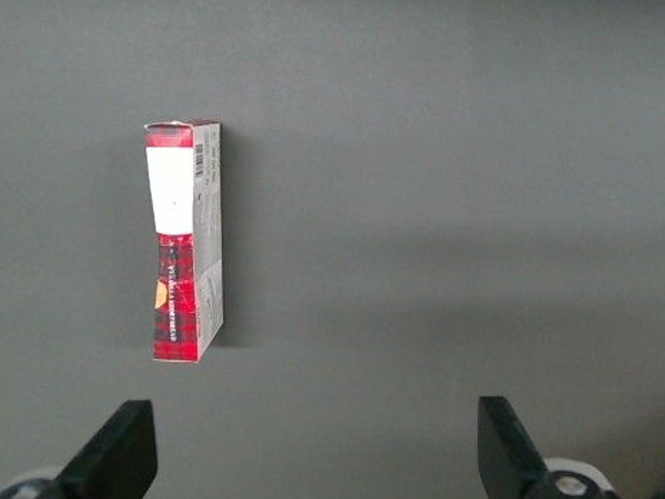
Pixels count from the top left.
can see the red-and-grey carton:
True.
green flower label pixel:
Not visible.
